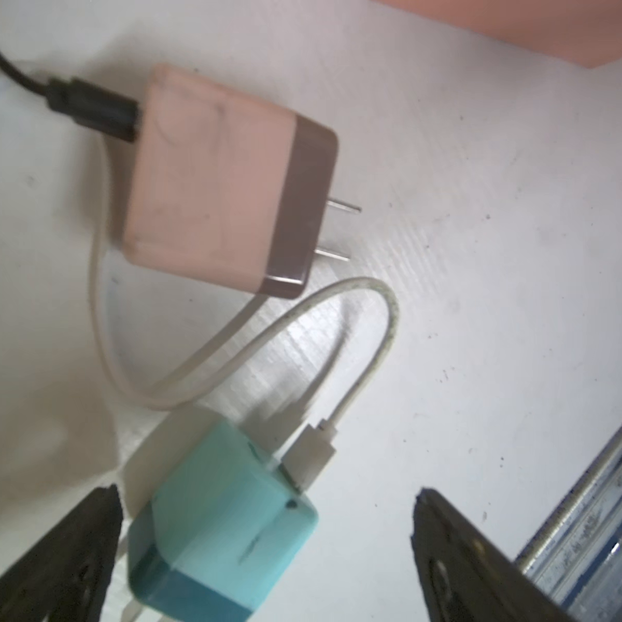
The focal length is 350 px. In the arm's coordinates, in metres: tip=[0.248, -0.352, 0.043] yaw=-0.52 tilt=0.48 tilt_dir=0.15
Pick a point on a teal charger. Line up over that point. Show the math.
Teal charger: at (224, 525)
Spot straight below the gripper: (258, 492)
Error right in the picture ≈ -0.010 m
Error up in the picture ≈ -0.007 m
Picture right, in the arm's axes = (cos(yaw), sin(yaw)) = (cos(-0.52), sin(-0.52)) = (0.868, -0.497)
Picture up, in the arm's axes = (-sin(yaw), cos(yaw)) = (0.497, 0.868)
Move = error right * picture right + error up * picture up = -0.010 * (0.868, -0.497) + (-0.007) * (0.497, 0.868) = (-0.012, -0.001) m
Target = tip + move = (0.248, -0.352) + (-0.012, -0.001) = (0.236, -0.353) m
Distance to move = sqrt((-0.012)^2 + (-0.001)^2) = 0.012 m
Lined up before the move (within 0.02 m)? 0.012 < 0.02, so yes
